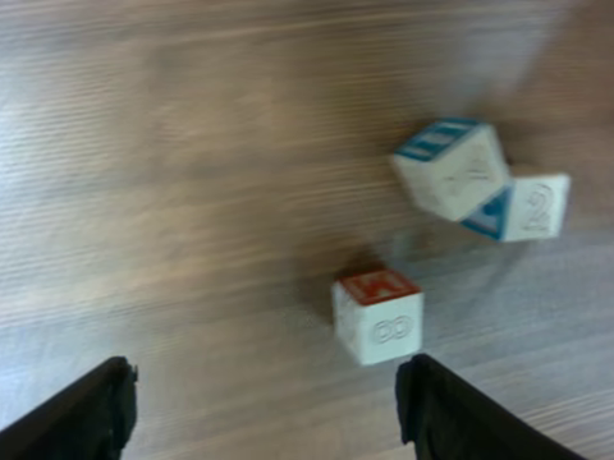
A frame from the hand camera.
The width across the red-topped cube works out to 0.044 m.
